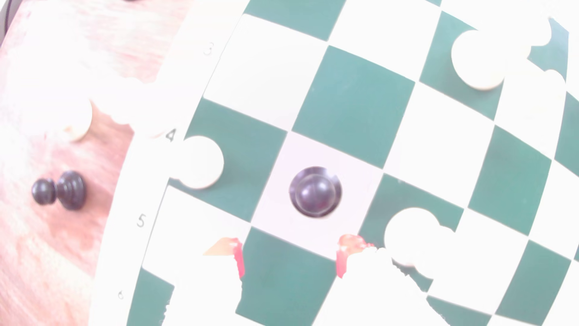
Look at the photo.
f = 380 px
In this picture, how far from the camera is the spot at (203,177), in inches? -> 5.2 inches
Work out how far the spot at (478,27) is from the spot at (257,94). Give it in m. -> 0.099 metres
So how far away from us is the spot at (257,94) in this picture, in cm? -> 13.6 centimetres
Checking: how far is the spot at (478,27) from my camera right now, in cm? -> 13.3 centimetres
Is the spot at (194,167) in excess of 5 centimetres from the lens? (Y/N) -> Y
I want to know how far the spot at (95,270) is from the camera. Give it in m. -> 0.139 metres
